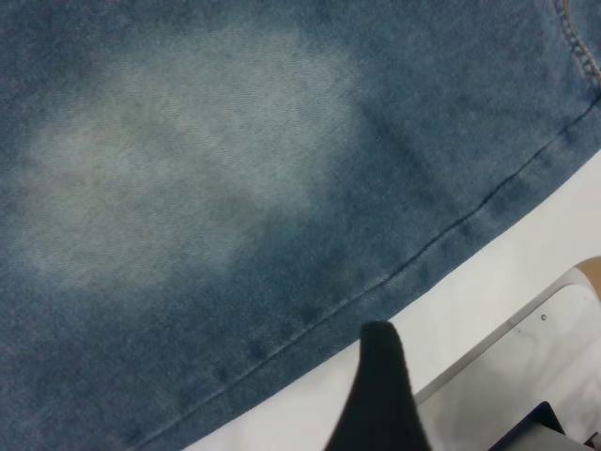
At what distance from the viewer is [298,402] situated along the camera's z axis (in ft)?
0.824

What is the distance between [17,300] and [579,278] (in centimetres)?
26.4

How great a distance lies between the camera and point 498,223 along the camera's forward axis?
281 millimetres

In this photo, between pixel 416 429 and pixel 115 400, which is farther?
pixel 115 400

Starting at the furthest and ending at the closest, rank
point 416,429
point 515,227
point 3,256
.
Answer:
point 515,227
point 3,256
point 416,429

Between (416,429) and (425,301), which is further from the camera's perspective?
(425,301)

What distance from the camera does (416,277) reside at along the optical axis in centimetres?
26.6

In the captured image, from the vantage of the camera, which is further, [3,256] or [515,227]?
[515,227]

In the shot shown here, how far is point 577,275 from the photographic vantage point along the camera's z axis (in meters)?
0.302

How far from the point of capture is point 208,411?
0.232 meters

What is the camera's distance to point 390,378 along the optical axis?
10.0 cm

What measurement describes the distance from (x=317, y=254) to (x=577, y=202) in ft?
0.491

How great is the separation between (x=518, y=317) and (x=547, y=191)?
0.065 metres

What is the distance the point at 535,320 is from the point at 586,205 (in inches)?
2.62

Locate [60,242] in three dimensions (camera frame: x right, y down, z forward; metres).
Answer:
(-0.091, 0.004, 0.214)

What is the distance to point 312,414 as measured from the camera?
0.253m

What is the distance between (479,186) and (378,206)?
56mm

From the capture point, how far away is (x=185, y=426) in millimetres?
227

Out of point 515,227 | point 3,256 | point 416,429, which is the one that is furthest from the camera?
point 515,227

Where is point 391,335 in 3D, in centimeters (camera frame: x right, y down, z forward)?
(1.7, 2.1, 11.8)

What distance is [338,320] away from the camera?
0.825ft

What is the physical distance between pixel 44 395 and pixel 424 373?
0.536ft

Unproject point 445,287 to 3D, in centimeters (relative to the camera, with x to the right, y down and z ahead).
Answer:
(6.6, 2.6, 27.6)
